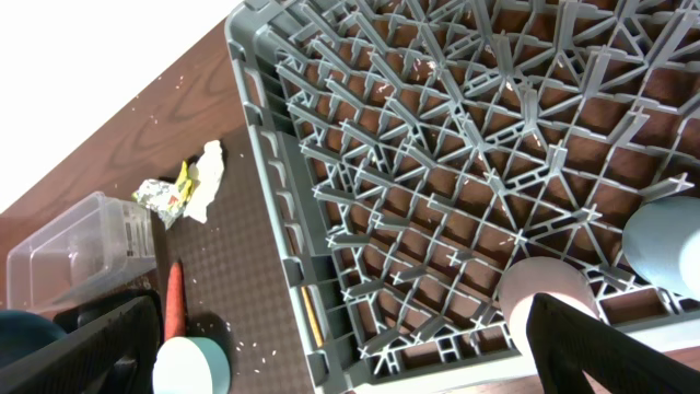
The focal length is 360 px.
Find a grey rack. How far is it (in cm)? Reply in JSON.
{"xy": [358, 147], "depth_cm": 43.2}
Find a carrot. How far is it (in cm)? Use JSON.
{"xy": [176, 288], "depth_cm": 55.6}
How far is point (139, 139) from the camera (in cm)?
67.8
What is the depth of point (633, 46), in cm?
31.3
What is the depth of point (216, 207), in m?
0.55
